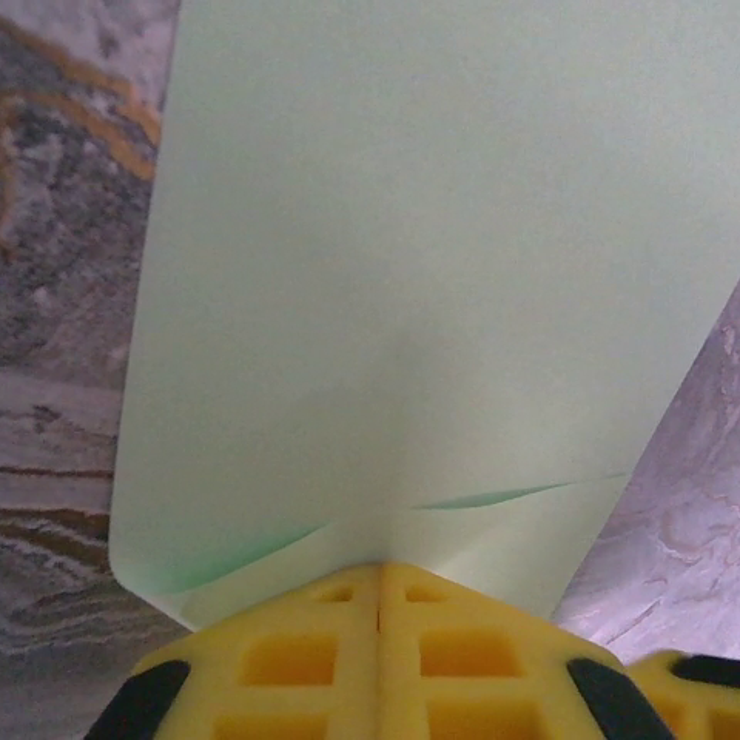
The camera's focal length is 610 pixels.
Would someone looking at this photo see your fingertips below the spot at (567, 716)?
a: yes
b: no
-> b
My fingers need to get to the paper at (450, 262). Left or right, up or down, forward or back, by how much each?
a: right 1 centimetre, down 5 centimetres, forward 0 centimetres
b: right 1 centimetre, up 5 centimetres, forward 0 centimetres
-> b
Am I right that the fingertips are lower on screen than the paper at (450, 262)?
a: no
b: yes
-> b
